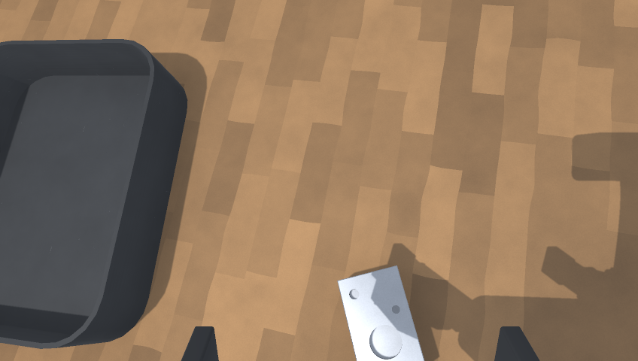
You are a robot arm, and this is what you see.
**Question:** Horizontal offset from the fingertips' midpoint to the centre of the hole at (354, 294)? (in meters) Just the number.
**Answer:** 0.03

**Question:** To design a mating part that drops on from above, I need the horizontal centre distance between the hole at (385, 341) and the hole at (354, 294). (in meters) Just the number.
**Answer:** 0.04

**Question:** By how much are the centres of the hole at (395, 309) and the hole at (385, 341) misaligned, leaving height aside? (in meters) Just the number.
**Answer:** 0.02

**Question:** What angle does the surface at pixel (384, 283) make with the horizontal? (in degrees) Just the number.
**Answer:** 0

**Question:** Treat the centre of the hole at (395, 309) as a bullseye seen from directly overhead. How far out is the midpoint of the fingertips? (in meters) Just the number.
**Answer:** 0.02

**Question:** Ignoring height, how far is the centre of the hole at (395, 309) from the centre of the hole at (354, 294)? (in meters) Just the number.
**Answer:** 0.03

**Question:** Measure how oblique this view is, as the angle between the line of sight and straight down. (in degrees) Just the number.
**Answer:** 19

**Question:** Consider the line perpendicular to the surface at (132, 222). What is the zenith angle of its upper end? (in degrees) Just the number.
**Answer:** 90

